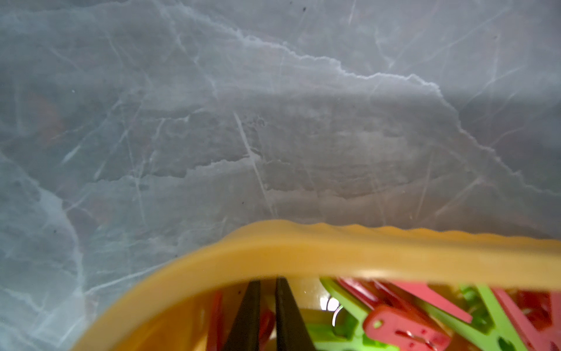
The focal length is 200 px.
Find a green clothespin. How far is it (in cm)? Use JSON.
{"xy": [491, 333], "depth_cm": 8.6}
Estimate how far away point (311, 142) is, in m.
0.099
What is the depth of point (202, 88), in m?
0.097
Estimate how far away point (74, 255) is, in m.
0.098
